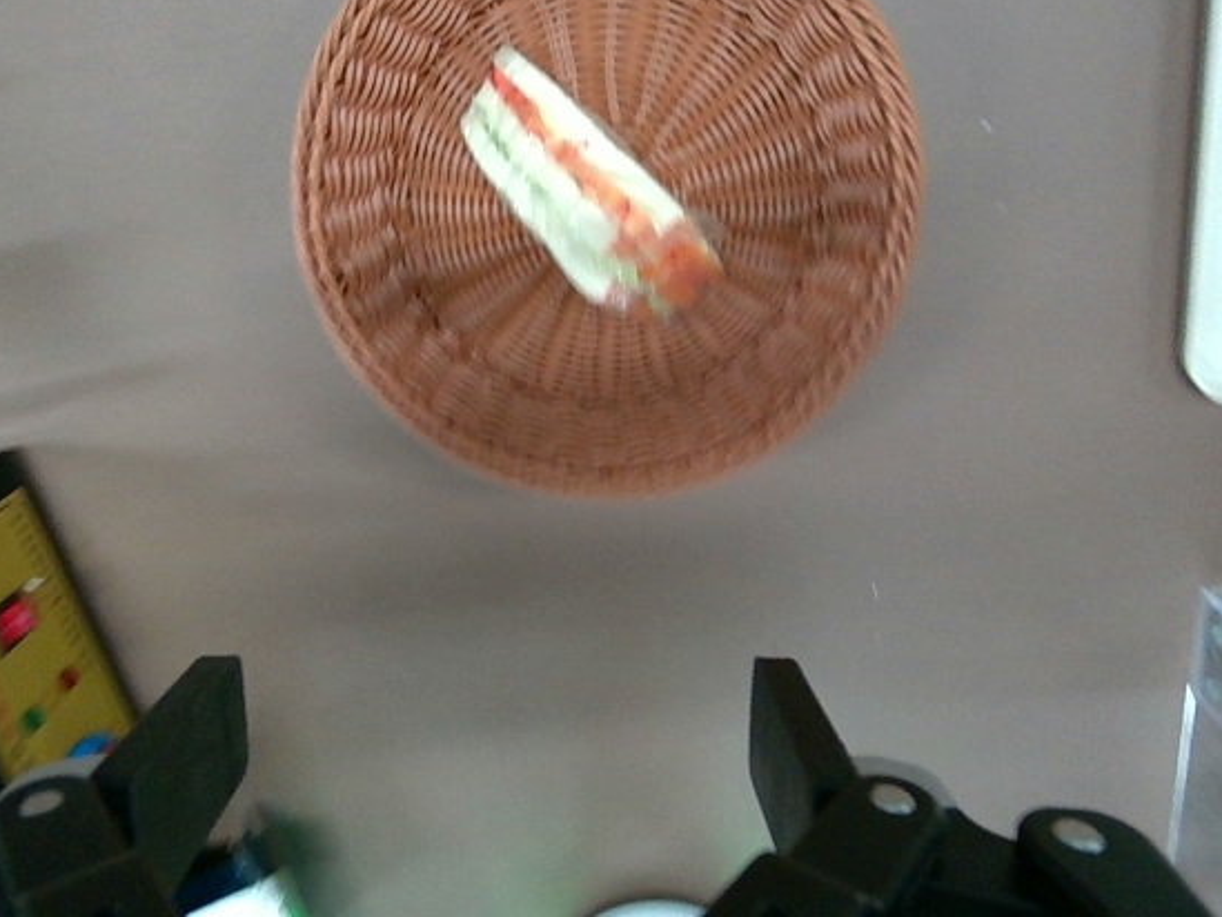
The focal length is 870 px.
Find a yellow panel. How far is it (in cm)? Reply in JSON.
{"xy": [5, 626], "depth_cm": 48.0}
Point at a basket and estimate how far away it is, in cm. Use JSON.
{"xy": [388, 326], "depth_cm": 44.8}
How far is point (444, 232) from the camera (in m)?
0.456
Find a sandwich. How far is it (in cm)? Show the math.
Pixel: (586, 214)
Opposite edges: (534, 237), (624, 148)
Size in the image = √((624 - 534)² + (237 - 148)²) = 127 px
Actual size ≈ 5.2 cm
Distance = focal length × actual size / size in the image = 870 × 5.2 / 127 = 35.6 cm
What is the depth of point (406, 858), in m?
0.622
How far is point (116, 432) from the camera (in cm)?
51.4
